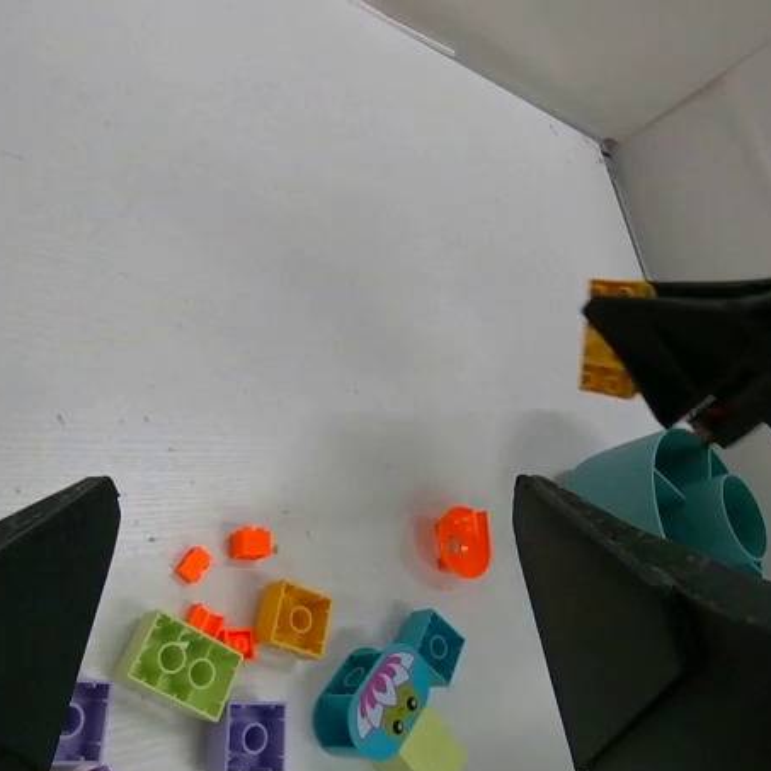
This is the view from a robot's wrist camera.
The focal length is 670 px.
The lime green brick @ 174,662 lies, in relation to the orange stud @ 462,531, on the left side of it in the image.
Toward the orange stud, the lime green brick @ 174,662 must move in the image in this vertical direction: up.
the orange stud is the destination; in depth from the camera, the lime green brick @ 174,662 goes farther
